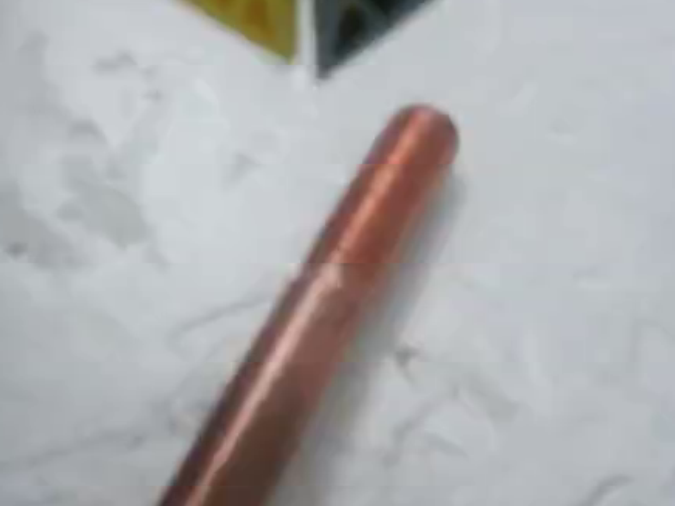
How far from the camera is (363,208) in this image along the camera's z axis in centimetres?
15.5

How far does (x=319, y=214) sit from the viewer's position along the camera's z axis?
18.2cm

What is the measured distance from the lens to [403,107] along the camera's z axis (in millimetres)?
169

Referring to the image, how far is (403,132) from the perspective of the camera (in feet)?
0.509

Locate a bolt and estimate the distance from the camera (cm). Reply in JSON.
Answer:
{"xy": [287, 355], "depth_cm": 15.7}

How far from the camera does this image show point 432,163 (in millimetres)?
155

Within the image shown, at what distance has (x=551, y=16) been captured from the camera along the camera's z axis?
0.162 m

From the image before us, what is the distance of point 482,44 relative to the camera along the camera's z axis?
0.164 metres

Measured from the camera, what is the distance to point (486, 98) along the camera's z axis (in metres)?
0.170

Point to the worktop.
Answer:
(610, 308)
